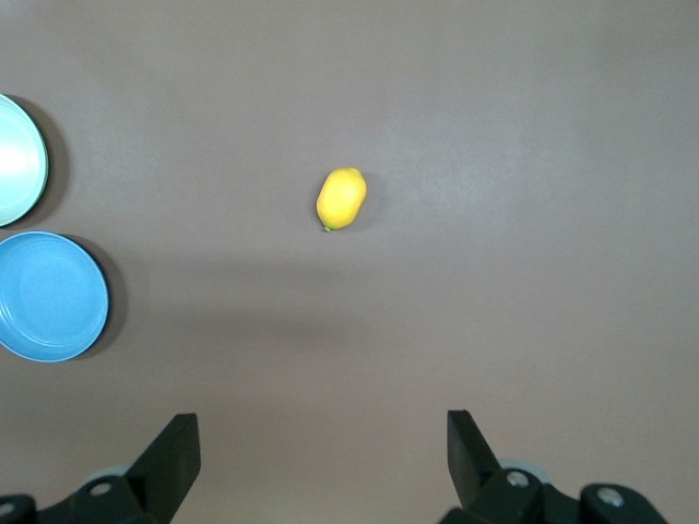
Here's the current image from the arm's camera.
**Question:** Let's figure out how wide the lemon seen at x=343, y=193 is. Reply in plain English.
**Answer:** The lemon seen at x=343, y=193 measures 2.2 inches across.

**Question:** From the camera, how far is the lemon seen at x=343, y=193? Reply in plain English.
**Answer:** The z-distance from the camera to the lemon seen at x=343, y=193 is 21.2 inches.

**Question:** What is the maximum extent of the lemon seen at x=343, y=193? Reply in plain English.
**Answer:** Along its longest axis, the lemon seen at x=343, y=193 measures 3.5 inches.

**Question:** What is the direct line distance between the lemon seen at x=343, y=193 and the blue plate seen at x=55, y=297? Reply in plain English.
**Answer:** The distance from the lemon seen at x=343, y=193 to the blue plate seen at x=55, y=297 is 18.4 inches.

